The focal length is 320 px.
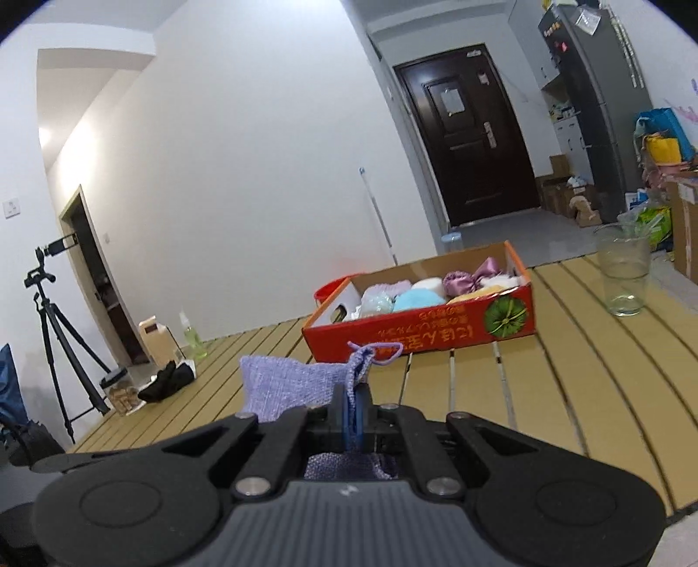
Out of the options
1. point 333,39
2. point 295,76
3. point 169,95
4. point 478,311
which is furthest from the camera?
point 169,95

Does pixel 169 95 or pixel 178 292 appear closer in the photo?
pixel 169 95

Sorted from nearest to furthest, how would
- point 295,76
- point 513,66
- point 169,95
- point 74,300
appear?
1. point 74,300
2. point 295,76
3. point 169,95
4. point 513,66

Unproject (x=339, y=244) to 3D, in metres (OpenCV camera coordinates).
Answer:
(-0.063, -0.398, 1.798)

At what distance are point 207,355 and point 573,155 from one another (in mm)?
3734

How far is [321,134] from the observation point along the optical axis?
5.040 ft

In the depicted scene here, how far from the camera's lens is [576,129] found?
2.222 m

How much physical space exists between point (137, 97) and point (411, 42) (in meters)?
3.043

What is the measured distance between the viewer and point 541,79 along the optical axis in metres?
2.389

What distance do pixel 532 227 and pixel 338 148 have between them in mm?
2046

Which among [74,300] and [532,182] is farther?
[532,182]

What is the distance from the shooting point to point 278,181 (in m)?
1.721

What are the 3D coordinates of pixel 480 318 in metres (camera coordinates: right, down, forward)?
(0.159, 0.004, 0.378)

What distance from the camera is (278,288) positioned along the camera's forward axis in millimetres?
2039

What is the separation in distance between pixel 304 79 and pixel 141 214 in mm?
1659

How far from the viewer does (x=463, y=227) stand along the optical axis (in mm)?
3480

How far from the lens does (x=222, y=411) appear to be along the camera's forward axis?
468 millimetres

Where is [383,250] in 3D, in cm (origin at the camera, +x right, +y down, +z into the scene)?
(18.1, -35.6, 173.5)

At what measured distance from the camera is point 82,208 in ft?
8.922

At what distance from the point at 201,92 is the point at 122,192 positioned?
1165mm

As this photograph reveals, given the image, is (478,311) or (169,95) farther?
(169,95)

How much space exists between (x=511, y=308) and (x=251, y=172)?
179.6 cm

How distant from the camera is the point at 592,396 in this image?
0.238 metres
